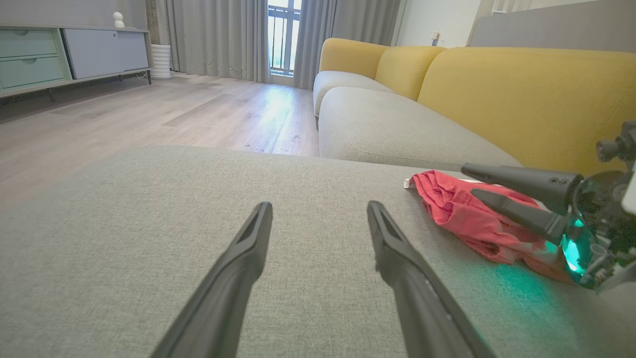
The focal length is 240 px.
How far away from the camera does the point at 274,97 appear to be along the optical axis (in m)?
2.649

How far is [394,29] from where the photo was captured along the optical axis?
10.218 ft

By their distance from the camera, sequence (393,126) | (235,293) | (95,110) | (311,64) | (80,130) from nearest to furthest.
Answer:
(235,293) < (393,126) < (80,130) < (95,110) < (311,64)

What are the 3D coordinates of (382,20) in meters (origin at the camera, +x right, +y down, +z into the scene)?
(0.837, -2.191, 3.094)

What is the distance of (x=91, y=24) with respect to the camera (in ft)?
6.511

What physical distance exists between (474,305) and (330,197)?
0.179m

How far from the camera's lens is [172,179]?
0.310 meters

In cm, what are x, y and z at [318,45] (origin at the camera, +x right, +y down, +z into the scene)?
(1.4, -192.2, 321.2)

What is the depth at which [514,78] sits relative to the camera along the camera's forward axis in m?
0.822

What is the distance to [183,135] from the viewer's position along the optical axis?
1.385m

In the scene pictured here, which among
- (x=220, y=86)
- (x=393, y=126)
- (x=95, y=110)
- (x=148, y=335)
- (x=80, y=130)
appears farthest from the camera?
(x=220, y=86)

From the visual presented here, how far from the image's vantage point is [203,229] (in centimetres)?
23.2

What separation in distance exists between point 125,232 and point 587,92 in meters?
0.988

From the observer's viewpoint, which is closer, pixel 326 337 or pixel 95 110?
pixel 326 337

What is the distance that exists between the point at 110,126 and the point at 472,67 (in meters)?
1.916

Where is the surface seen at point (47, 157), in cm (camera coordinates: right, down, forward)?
(-116.8, -14.0, 99.3)

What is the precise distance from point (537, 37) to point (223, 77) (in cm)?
338.7

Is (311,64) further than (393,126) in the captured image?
Yes

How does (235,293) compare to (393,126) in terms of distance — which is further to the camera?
(393,126)

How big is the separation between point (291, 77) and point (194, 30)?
136.5 cm

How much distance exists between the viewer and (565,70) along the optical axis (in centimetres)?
65.4

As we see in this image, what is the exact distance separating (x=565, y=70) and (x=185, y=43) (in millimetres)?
3825

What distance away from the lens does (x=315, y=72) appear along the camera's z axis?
3363mm
